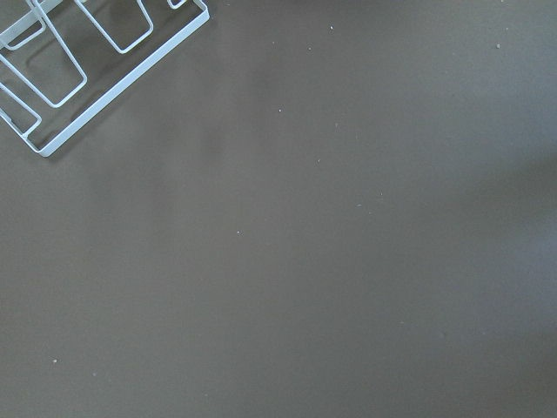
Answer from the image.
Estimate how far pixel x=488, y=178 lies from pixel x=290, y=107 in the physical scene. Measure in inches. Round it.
8
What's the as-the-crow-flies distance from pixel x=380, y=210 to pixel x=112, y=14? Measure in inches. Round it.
14
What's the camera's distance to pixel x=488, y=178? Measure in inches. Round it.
16
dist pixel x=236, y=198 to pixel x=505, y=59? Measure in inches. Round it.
13
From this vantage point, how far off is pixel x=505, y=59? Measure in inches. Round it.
17
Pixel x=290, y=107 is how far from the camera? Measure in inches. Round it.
17
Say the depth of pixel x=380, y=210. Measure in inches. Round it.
16
